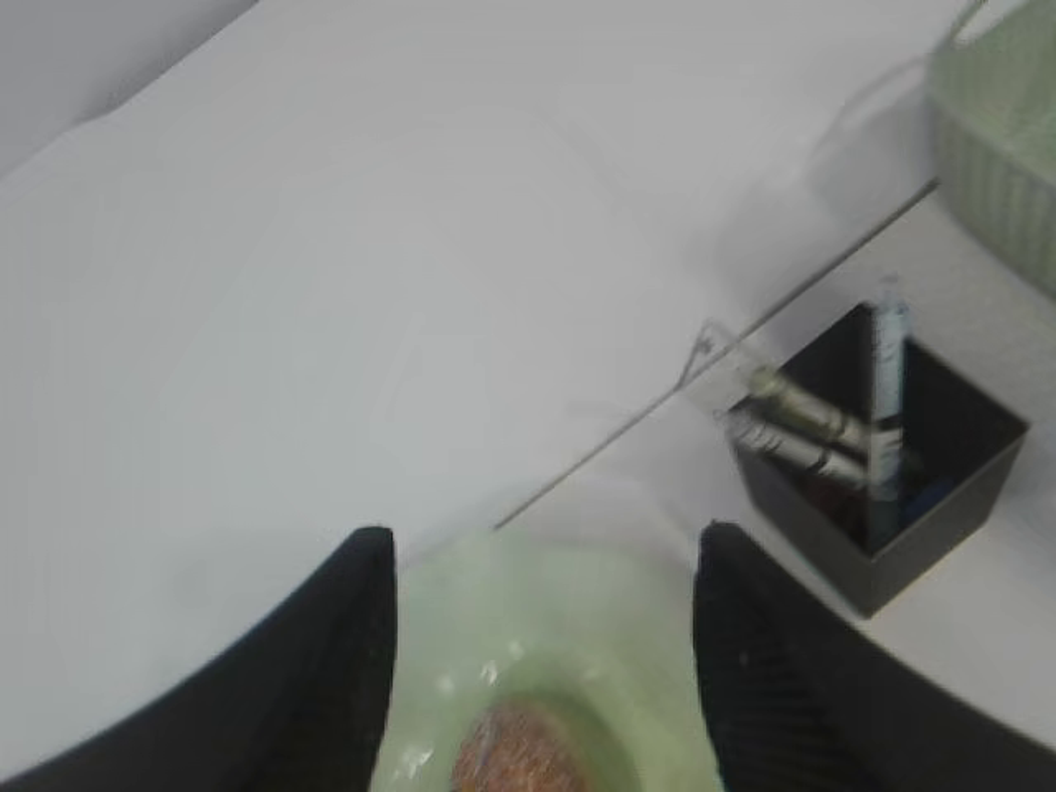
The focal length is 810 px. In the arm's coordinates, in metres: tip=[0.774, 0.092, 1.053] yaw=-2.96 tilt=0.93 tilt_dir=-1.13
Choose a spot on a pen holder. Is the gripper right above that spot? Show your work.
Pen holder: at (966, 441)
Spot straight below the gripper: (746, 755)
Gap right in the image ≈ 0.099 m
Gap up in the image ≈ 0.097 m
Image right, in the arm's axes = (cos(yaw), sin(yaw)) = (cos(-2.96), sin(-2.96)) = (-0.984, -0.181)
Image up, in the arm's axes = (-sin(yaw), cos(yaw)) = (0.181, -0.984)
Move = gap right × image right + gap up × image up = 0.099 × (-0.984, -0.181) + 0.097 × (0.181, -0.984) = (-0.080, -0.113) m
Target = tip + move = (0.774, 0.092) + (-0.080, -0.113) = (0.694, -0.021) m
Distance to move = √((-0.080)² + (-0.113)²) = 0.138 m
Lined up (within 0.02 m)? 0.138 ≥ 0.02, so no
